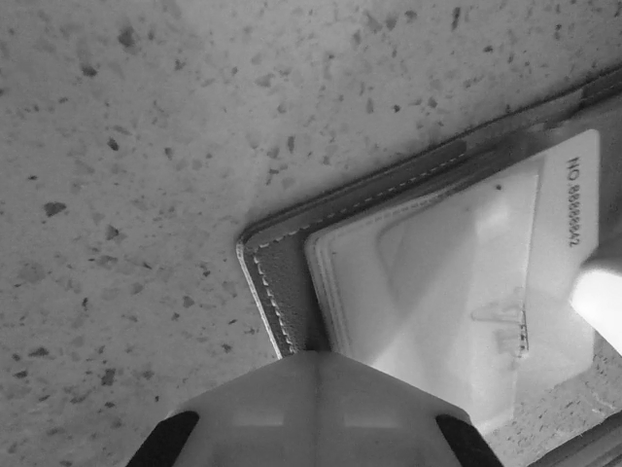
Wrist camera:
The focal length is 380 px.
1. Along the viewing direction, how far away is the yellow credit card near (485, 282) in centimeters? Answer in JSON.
{"result_cm": 9.4}
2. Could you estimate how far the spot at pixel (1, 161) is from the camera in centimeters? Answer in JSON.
{"result_cm": 5.5}
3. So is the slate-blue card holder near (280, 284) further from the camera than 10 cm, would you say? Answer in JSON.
{"result": false}
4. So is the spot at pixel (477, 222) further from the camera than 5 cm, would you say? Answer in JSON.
{"result": true}
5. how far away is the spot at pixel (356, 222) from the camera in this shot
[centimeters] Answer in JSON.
{"result_cm": 7.8}
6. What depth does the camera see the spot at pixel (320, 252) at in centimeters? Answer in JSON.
{"result_cm": 7.8}
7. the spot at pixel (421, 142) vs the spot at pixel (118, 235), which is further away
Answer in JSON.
{"result": "spot at pixel (421, 142)"}
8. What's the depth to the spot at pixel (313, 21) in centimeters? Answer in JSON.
{"result_cm": 6.8}
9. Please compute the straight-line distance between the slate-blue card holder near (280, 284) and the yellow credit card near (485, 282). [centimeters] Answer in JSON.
{"result_cm": 5.2}
